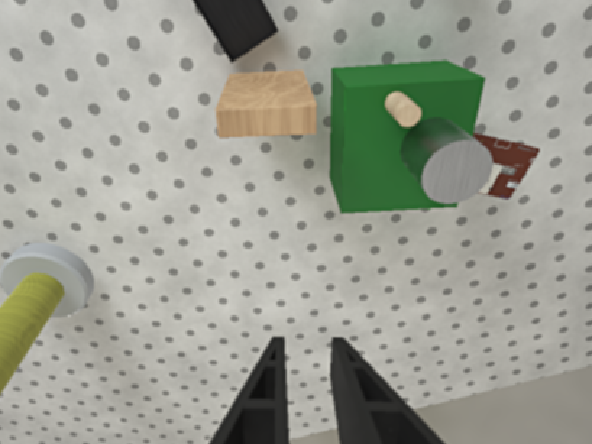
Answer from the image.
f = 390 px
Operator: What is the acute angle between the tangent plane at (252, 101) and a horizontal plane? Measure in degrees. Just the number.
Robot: 89
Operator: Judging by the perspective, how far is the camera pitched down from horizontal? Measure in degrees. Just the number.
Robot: 58
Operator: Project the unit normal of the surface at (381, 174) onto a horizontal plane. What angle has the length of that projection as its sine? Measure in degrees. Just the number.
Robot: 0
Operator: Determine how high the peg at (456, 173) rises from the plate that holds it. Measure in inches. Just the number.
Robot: 2
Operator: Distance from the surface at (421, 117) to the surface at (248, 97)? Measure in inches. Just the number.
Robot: 5
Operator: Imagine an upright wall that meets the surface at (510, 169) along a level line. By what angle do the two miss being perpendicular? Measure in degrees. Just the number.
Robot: 0
